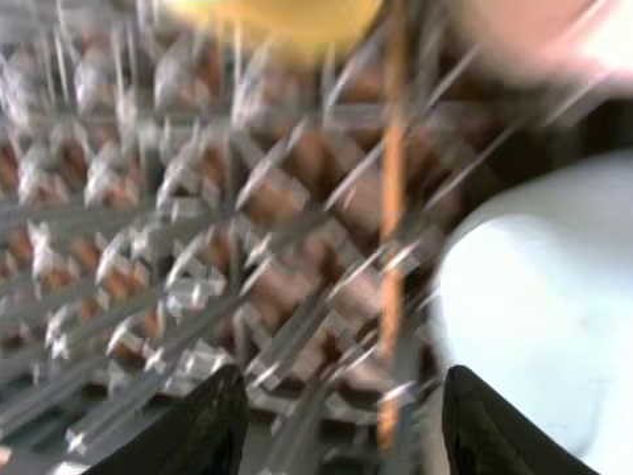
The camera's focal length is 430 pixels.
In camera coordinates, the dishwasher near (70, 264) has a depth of 0.30 meters.
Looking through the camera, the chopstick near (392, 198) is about 0.23 meters away.
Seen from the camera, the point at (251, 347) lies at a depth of 0.28 meters.
